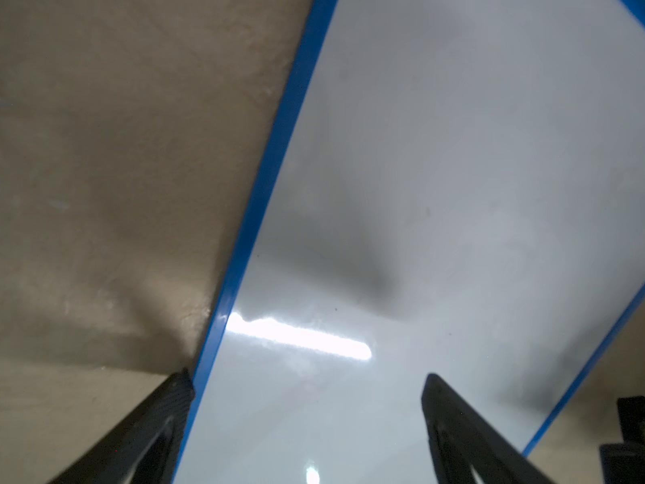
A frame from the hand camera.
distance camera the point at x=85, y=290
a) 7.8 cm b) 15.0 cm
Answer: a) 7.8 cm
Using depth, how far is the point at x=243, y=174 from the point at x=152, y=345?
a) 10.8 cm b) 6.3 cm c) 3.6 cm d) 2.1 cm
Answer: b) 6.3 cm
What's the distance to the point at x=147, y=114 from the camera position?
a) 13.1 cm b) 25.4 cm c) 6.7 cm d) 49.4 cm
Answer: c) 6.7 cm
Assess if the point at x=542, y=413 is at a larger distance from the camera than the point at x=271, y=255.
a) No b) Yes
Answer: b) Yes
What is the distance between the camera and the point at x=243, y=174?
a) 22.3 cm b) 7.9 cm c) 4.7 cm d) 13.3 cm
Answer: b) 7.9 cm
